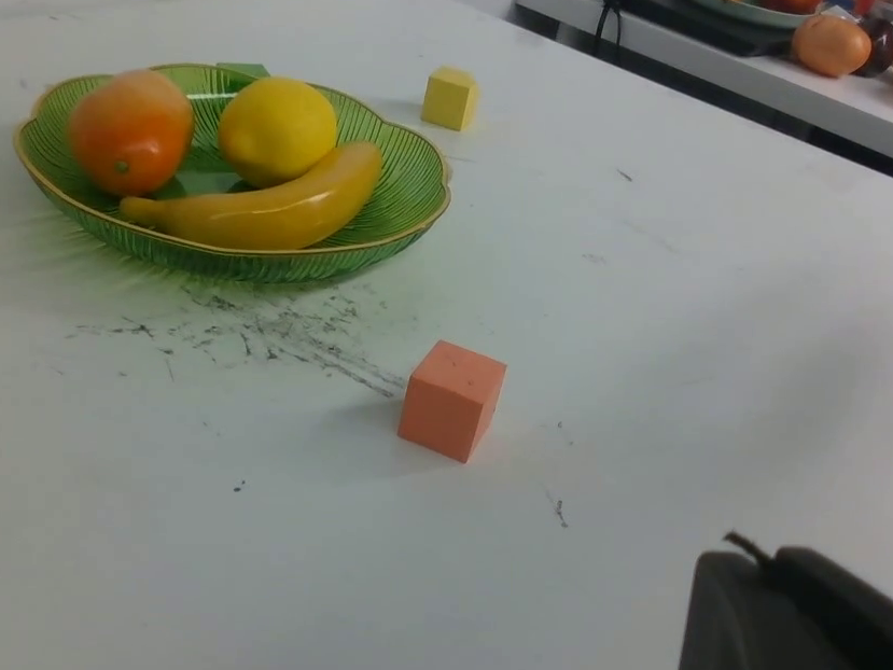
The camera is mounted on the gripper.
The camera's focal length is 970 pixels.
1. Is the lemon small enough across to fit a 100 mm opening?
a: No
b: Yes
b
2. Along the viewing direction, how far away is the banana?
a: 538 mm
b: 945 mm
a
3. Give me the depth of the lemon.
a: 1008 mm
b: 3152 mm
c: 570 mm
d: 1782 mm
c
